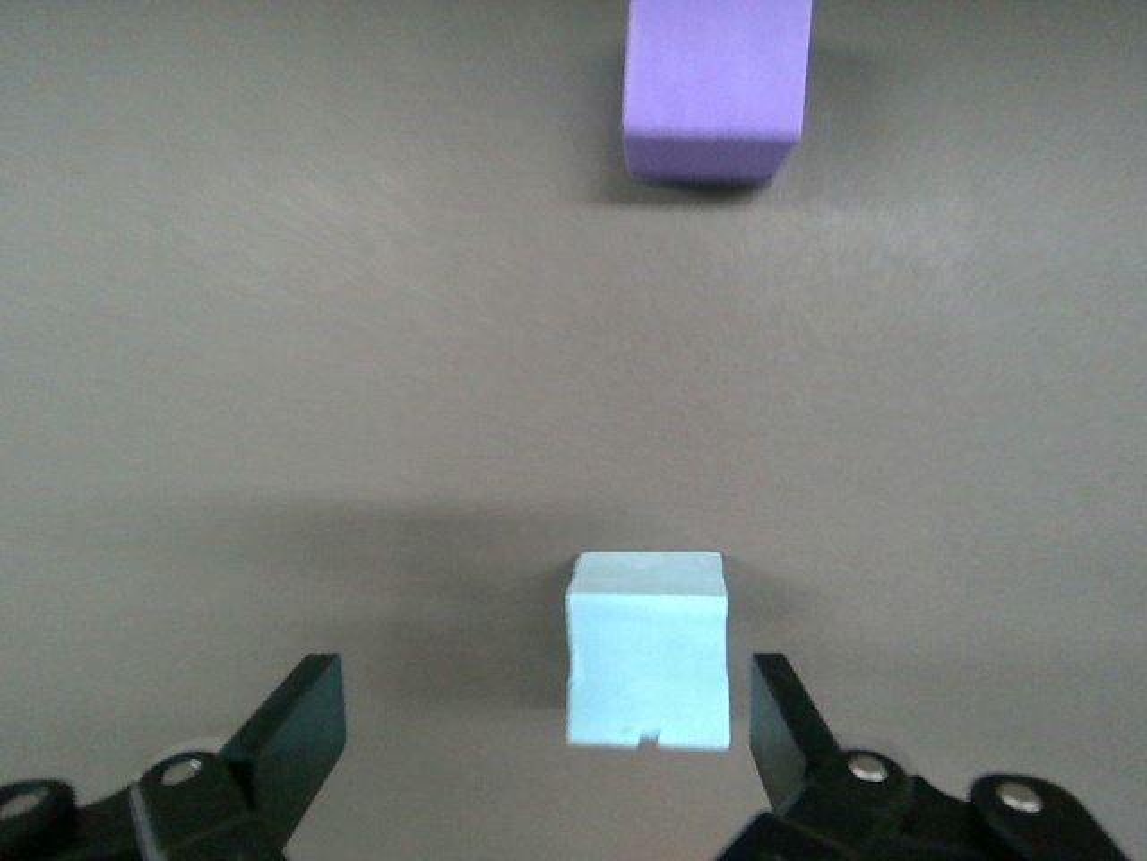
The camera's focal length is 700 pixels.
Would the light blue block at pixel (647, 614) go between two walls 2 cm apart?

No

